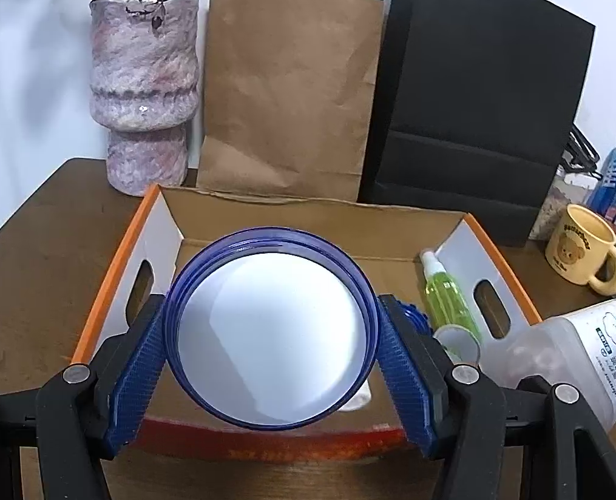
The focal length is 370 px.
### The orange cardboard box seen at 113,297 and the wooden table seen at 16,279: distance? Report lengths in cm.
16.2 centimeters

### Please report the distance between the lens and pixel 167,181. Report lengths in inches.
16.8 inches

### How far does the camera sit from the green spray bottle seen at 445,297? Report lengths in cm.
33.9 centimeters

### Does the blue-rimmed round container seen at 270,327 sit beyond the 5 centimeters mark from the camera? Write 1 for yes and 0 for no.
1

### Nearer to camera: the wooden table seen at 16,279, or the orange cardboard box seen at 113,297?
the orange cardboard box

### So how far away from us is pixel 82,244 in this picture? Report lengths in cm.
34.1 centimeters

